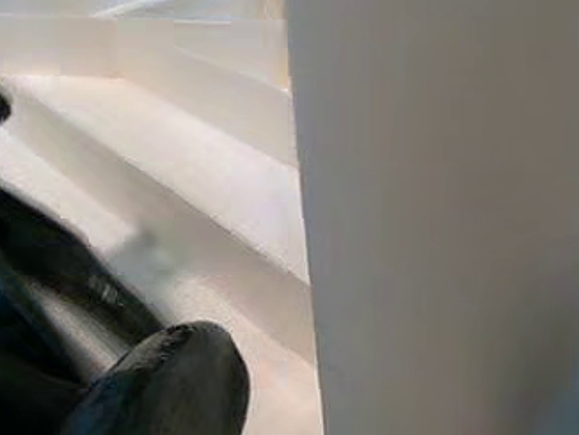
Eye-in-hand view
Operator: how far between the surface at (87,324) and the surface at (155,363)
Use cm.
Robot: I'd say 12.6 centimetres.
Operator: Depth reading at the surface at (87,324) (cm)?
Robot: Approximately 19.6 centimetres.
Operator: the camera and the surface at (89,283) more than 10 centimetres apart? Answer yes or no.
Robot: yes
